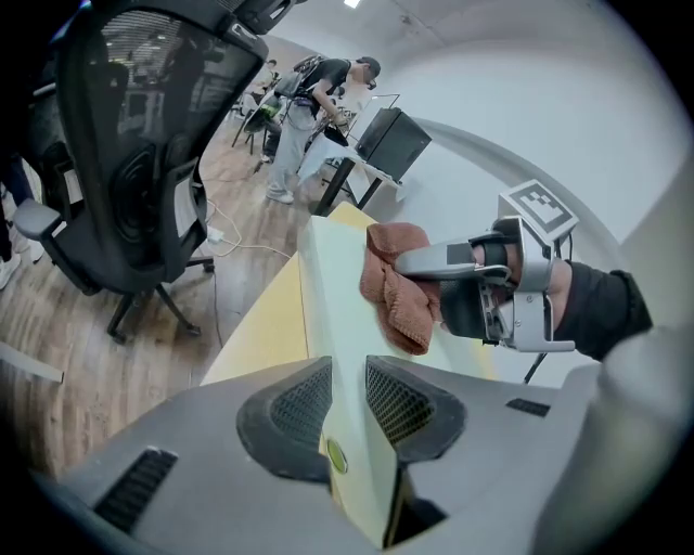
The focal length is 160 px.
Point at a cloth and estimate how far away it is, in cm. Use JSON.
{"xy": [408, 305], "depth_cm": 13.6}
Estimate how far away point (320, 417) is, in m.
0.093
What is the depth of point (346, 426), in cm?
9.8
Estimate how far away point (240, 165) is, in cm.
156.4
